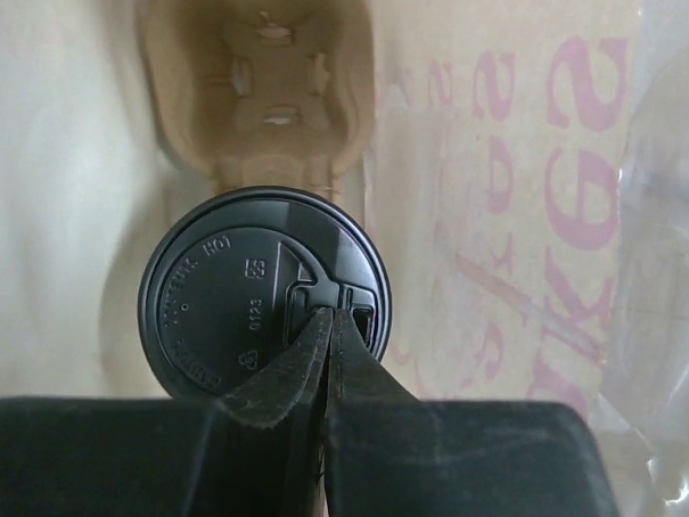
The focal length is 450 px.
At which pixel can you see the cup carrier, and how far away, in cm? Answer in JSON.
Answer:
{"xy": [257, 88], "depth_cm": 22.8}

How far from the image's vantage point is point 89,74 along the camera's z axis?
8.97 inches

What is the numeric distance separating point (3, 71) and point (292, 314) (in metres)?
0.193

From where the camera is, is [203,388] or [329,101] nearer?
[203,388]

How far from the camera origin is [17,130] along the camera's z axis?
8.77 inches

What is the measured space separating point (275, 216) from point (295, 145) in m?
0.098

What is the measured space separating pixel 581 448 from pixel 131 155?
0.263 metres

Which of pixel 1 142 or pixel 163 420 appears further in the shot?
pixel 1 142

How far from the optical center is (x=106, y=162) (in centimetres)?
24.2

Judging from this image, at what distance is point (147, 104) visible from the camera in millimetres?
242

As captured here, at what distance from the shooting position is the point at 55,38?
0.218 meters

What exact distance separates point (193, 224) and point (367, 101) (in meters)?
0.123

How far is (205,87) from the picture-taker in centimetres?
22.1

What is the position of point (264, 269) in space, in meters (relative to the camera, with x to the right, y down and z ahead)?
(-0.026, 0.004, 0.148)

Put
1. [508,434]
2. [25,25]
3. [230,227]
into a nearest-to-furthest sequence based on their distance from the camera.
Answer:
[508,434]
[230,227]
[25,25]

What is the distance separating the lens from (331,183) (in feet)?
0.789

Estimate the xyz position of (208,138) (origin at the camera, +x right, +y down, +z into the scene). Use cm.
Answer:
(-6.8, -6.1, 22.6)

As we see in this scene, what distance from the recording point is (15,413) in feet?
0.110
